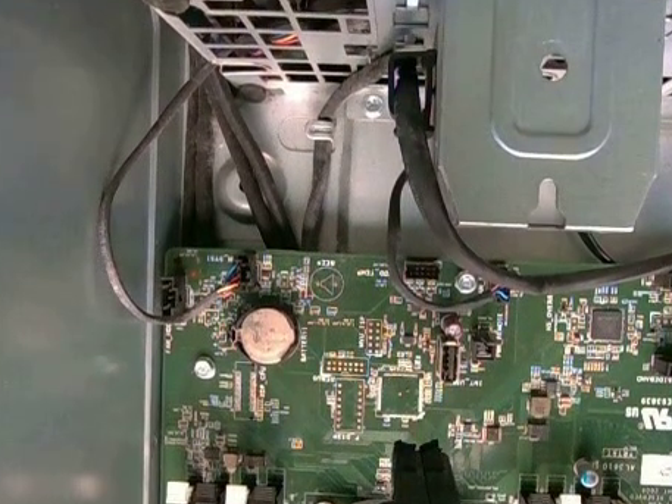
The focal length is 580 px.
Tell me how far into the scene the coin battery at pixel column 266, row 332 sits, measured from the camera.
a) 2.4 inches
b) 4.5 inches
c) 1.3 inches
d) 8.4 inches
d
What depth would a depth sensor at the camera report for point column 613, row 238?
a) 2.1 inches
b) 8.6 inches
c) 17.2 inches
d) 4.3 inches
b
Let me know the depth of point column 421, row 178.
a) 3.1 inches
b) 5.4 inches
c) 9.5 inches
b
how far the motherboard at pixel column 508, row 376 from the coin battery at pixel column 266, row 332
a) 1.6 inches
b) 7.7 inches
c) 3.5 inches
c
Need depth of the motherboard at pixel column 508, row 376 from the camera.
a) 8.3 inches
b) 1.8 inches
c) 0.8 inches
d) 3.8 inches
a
